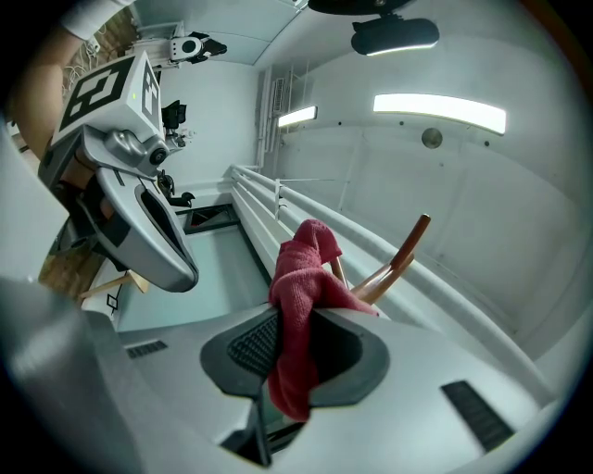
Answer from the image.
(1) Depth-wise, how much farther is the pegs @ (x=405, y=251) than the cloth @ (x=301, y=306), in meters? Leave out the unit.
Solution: 0.09
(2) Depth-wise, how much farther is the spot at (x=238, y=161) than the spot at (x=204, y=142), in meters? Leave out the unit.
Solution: 0.63
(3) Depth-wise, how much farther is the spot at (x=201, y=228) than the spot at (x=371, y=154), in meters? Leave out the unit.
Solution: 0.31
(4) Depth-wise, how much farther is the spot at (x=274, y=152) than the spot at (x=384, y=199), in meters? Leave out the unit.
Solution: 1.48
